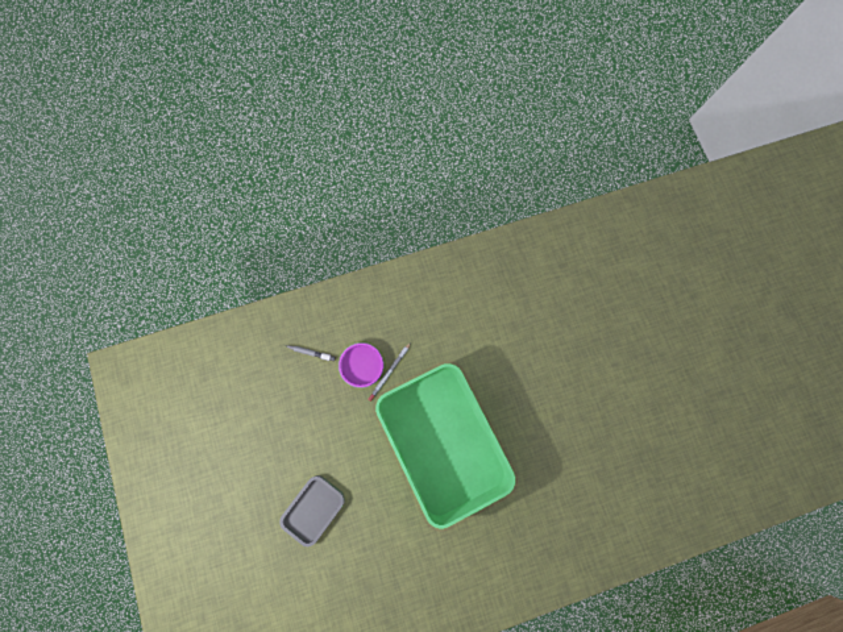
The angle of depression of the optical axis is 79°.
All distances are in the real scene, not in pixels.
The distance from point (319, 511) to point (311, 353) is 0.256 m.
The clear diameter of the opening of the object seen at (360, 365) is 0.068 m.
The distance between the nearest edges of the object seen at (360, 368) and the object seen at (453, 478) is 0.028 m.
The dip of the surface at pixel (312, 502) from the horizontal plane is 0°.
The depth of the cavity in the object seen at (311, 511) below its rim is 0.013 m.
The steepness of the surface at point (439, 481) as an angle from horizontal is 0°.
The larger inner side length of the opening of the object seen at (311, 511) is 0.087 m.
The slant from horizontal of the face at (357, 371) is 0°.
